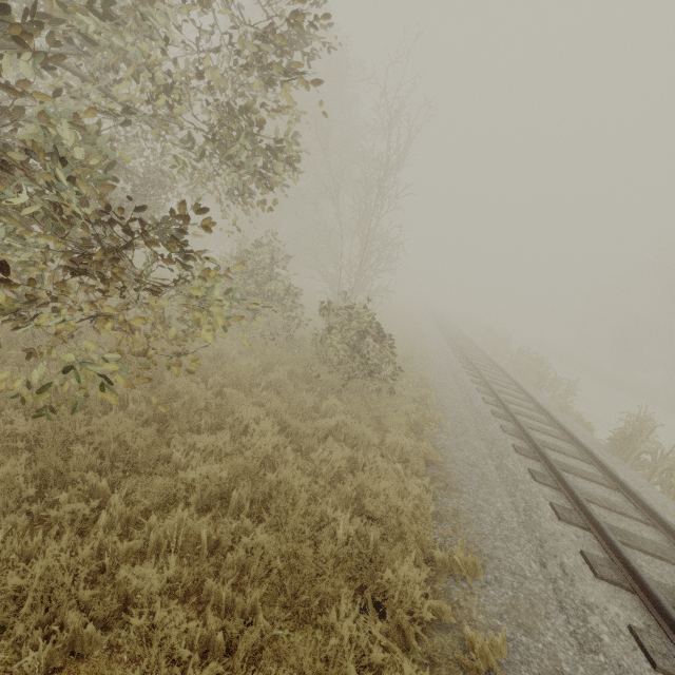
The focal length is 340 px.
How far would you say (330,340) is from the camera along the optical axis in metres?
8.09

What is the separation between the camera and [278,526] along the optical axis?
153 inches

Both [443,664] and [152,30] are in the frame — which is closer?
[443,664]

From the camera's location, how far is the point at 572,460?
24.7 ft

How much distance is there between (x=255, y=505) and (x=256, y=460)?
0.72m

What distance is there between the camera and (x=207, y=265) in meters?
21.4

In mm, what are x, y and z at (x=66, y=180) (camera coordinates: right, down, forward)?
(-2171, -1257, 2709)

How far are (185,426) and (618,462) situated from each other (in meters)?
10.6

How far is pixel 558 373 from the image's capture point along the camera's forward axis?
28250 mm

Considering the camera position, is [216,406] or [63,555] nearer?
[63,555]

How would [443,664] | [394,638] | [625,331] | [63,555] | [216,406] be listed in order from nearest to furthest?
1. [63,555]
2. [443,664]
3. [394,638]
4. [216,406]
5. [625,331]

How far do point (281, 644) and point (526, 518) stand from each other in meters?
3.85

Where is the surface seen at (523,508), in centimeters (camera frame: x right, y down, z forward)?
(286, 263, 518)

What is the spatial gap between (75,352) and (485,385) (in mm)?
11385

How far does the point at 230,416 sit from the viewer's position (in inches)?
221

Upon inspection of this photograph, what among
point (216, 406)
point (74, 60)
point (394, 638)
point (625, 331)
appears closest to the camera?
point (394, 638)

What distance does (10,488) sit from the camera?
3357mm

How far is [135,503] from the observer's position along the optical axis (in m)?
3.80

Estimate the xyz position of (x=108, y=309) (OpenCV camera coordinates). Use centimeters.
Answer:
(-221, -27, 326)

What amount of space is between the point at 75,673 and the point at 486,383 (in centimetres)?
1164

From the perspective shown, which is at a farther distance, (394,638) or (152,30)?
(152,30)
